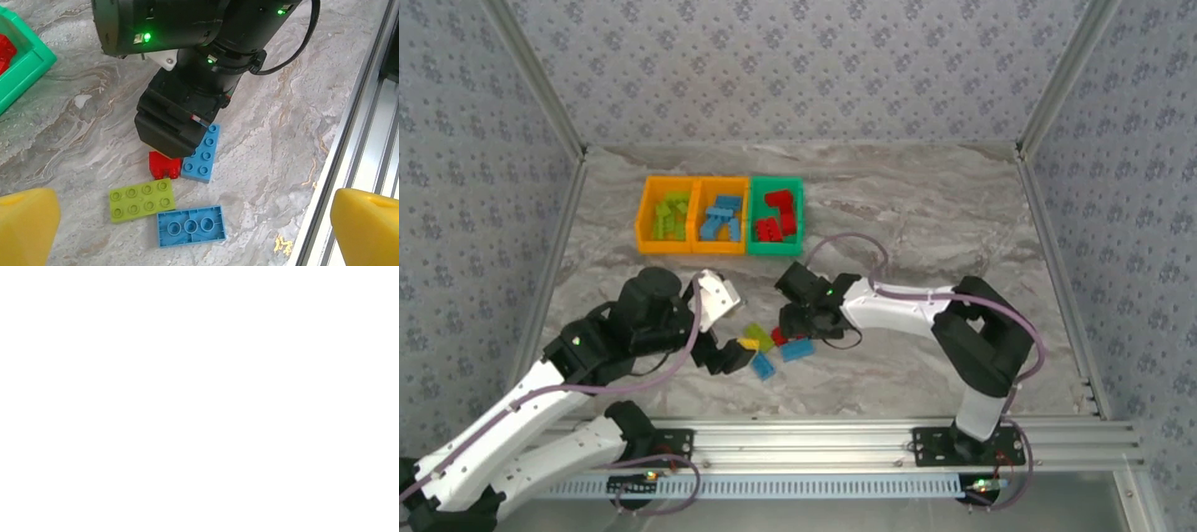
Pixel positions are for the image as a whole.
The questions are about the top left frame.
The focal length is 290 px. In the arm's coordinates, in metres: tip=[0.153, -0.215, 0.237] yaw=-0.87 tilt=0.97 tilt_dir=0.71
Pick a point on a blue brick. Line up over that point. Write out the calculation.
Blue brick: at (191, 224)
Spot straight below the gripper: (195, 242)
Offset right in the picture ≈ -0.005 m
Offset up in the picture ≈ 0.016 m
Picture right, in the arm's axes = (cos(yaw), sin(yaw)) = (cos(-0.87), sin(-0.87)) = (0.645, -0.764)
Picture up, in the arm's axes = (-sin(yaw), cos(yaw)) = (0.764, 0.645)
Move = offset right × picture right + offset up × picture up = -0.005 × (0.645, -0.764) + 0.016 × (0.764, 0.645) = (0.009, 0.014) m
Target = tip + move = (0.153, -0.215) + (0.009, 0.014) = (0.162, -0.201) m
Length of the move = √(0.009² + 0.014²) = 0.017 m
Lined up before moving (within 0.02 m)? 0.017 < 0.02, so yes
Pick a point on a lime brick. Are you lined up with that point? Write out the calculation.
Lime brick: at (143, 200)
Spot straight below the gripper: (195, 242)
Offset right in the picture ≈ -0.052 m
Offset up in the picture ≈ 0.039 m
Picture right, in the arm's axes = (cos(yaw), sin(yaw)) = (cos(-0.87), sin(-0.87)) = (0.645, -0.764)
Picture up, in the arm's axes = (-sin(yaw), cos(yaw)) = (0.764, 0.645)
Move = offset right × picture right + offset up × picture up = -0.052 × (0.645, -0.764) + 0.039 × (0.764, 0.645) = (-0.004, 0.065) m
Target = tip + move = (0.153, -0.215) + (-0.004, 0.065) = (0.149, -0.150) m
Length of the move = √((-0.004)² + 0.065²) = 0.065 m
Lined up (within 0.02 m)? 0.065 ≥ 0.02, so no
